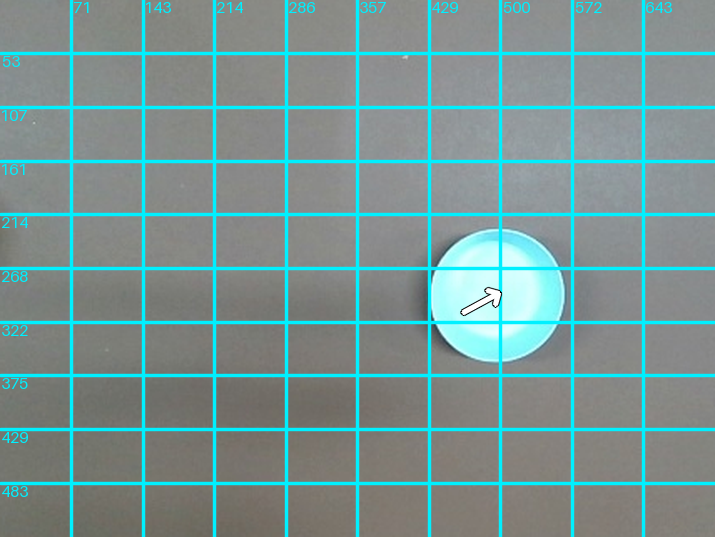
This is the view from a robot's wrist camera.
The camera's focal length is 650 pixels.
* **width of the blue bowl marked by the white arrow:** 12 cm.
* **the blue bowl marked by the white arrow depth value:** 61 cm.
